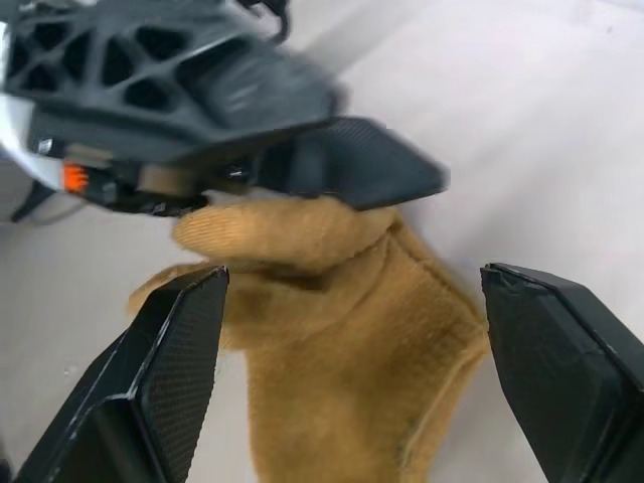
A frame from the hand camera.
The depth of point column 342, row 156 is 122 mm.
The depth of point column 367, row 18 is 254 mm.
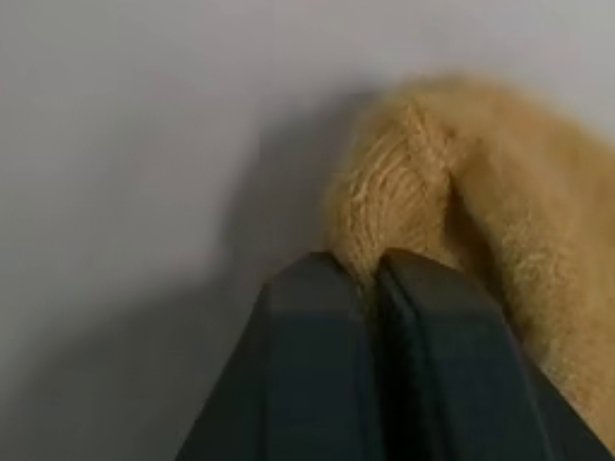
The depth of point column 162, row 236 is 105 mm.
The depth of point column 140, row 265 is 102 mm.
